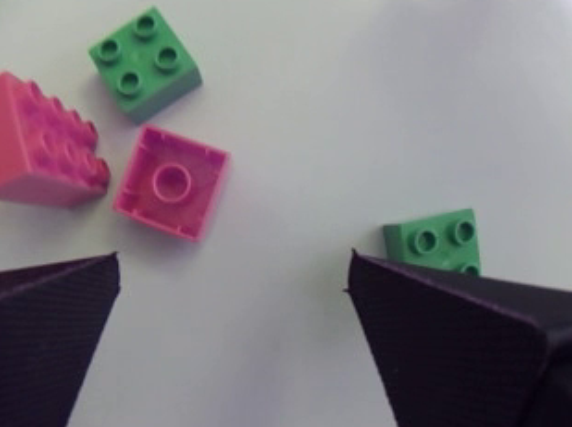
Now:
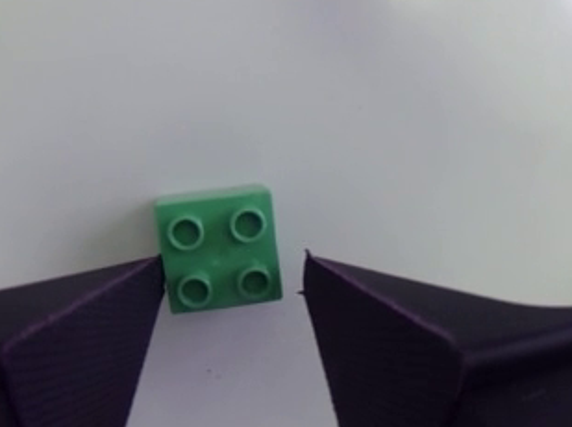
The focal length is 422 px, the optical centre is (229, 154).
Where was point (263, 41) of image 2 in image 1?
[442, 100]
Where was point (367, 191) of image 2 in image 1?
[516, 204]
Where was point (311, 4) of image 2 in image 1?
[467, 72]
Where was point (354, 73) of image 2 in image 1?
[499, 120]
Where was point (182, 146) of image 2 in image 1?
[397, 181]
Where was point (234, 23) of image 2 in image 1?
[421, 87]
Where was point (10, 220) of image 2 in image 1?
[255, 252]
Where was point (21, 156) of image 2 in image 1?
[266, 195]
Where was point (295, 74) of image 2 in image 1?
[464, 124]
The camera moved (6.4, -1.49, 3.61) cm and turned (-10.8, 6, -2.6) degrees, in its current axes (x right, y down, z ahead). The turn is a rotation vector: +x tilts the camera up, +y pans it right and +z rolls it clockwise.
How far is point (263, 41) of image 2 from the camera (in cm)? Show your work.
In image 1: (442, 100)
Lens distortion: too large to triangulate
Estimated depth ~ 12.7 cm
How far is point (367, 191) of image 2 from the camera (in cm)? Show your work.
In image 1: (516, 204)
Lens distortion: too large to triangulate
Estimated depth ~ 13.0 cm
